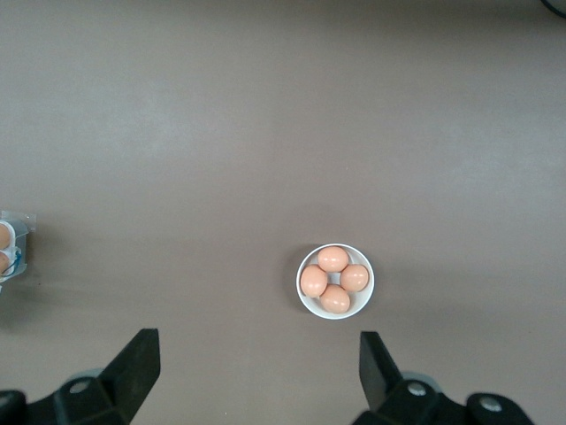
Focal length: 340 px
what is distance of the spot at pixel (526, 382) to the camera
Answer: ~58.5 centimeters.
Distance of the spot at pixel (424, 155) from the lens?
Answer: ~55.0 centimeters.
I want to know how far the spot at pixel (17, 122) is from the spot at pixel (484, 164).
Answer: ~75.9 centimeters.
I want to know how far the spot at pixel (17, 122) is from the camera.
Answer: ~54.8 centimeters.
